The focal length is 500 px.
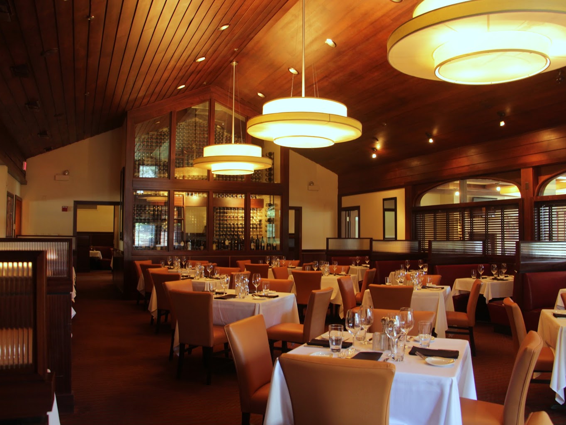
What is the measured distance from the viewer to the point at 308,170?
49.8 ft

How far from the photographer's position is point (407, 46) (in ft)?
10.9

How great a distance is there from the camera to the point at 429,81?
8520 millimetres

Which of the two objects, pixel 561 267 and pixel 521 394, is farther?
pixel 561 267

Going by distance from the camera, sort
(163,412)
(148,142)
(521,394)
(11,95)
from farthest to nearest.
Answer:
(148,142), (11,95), (163,412), (521,394)

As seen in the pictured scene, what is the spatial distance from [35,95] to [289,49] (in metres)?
4.40

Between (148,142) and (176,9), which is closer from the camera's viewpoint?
(176,9)

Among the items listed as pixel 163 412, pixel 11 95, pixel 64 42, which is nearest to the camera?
pixel 163 412

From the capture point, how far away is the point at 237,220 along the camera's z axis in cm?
1226

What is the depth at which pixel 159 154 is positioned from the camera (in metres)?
11.6

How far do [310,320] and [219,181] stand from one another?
7.64 meters

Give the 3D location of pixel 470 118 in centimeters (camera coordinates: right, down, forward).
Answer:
(356, -178, 950)

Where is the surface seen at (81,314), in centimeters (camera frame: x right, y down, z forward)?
(-365, 185, 900)

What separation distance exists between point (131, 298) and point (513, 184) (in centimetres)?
838

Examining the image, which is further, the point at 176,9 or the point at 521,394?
the point at 176,9

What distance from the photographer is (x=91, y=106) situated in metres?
9.72

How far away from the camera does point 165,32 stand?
6.81 metres

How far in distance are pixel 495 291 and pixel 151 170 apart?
7684 millimetres

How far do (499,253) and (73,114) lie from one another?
8.99 meters

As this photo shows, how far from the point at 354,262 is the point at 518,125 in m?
3.99

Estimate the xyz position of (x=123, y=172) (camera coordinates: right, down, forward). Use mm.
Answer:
(-3824, -950, 11939)

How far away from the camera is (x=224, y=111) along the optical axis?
12262 mm

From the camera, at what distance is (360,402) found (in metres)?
2.11
